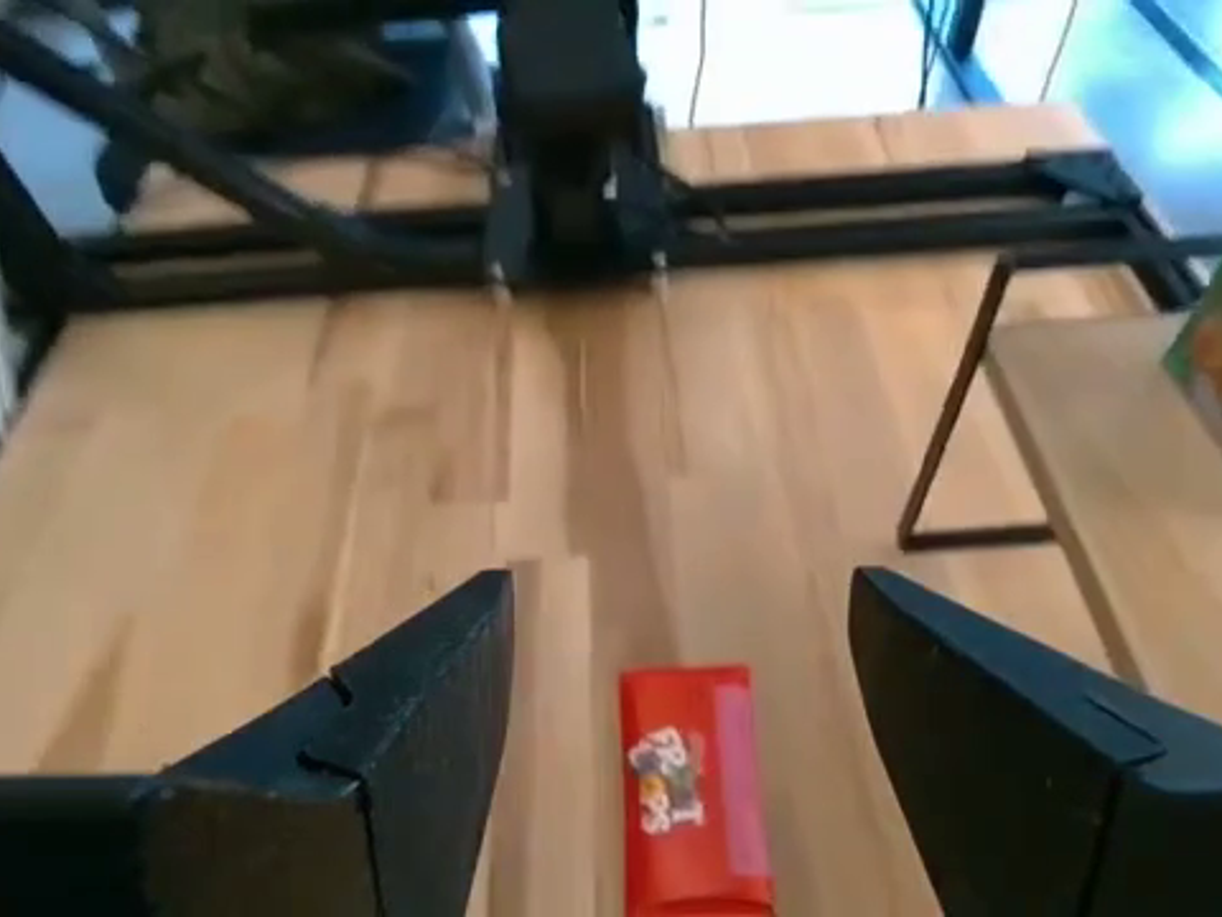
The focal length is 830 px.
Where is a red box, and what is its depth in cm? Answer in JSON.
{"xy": [696, 839], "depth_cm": 22.4}
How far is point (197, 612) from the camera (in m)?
0.423
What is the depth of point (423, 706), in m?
0.072
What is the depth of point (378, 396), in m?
0.512
